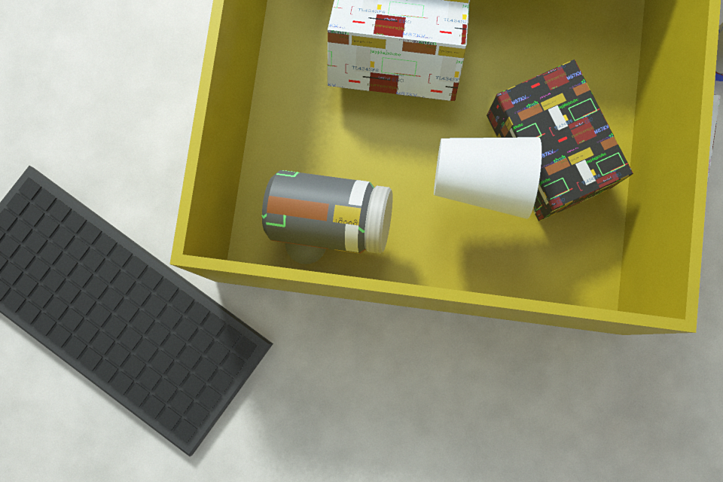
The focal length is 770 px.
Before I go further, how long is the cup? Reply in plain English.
Along its longest axis, the cup measures 3.3 inches.

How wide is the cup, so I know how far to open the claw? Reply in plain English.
Measured across, the cup comes to 2.3 inches.

